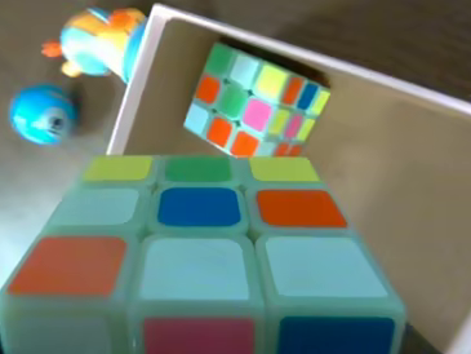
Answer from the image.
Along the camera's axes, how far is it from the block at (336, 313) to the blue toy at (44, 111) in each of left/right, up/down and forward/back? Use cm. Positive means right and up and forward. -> (-15.1, 5.3, 33.7)
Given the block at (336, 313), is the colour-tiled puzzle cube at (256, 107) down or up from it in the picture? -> up
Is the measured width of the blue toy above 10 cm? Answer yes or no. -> no
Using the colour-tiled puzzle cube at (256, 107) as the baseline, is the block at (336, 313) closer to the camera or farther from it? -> closer
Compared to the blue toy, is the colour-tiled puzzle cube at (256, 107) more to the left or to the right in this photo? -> right
